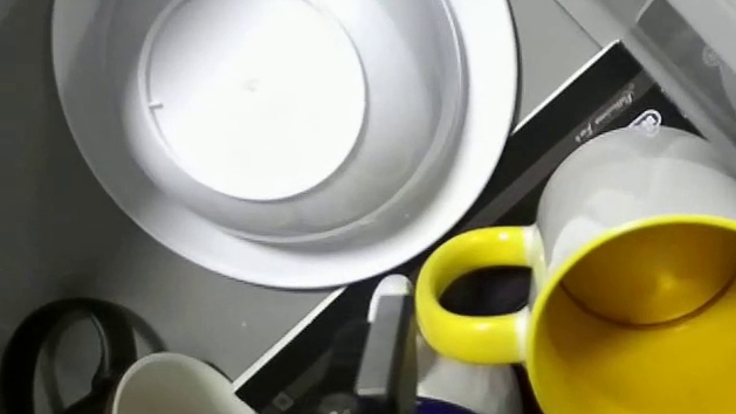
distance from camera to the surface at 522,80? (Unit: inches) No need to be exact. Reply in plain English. Around 11 inches.
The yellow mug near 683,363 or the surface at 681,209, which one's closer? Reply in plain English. The surface at 681,209 is the nearer one.
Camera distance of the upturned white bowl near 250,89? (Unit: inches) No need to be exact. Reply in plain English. 10 inches.
